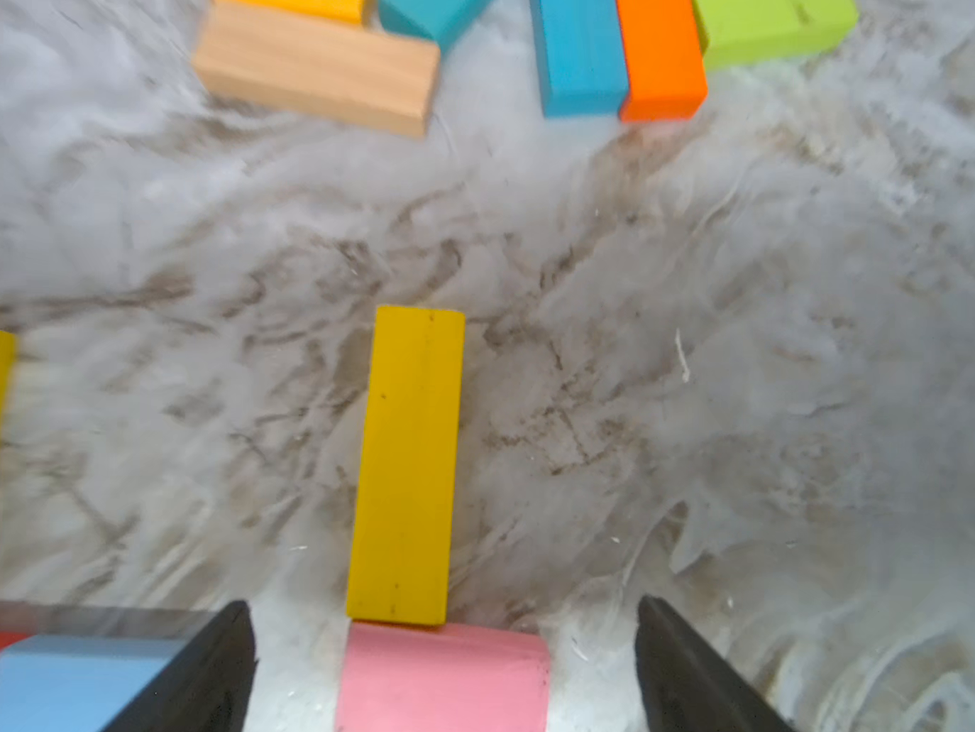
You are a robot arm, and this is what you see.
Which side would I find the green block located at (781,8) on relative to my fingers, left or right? right
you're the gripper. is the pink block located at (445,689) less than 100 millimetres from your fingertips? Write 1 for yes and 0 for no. 1
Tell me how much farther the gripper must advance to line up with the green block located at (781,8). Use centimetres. approx. 15.9 centimetres
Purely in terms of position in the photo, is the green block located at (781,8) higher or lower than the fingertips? higher
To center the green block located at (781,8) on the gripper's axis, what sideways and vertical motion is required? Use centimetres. right by 12.7 centimetres / up by 11.7 centimetres
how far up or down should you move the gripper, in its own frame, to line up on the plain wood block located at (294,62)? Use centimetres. up by 9.9 centimetres
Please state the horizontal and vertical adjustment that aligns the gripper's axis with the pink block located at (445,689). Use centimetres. left by 0.1 centimetres / down by 5.4 centimetres
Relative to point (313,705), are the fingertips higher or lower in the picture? higher
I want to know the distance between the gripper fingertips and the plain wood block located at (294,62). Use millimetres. approx. 181 millimetres
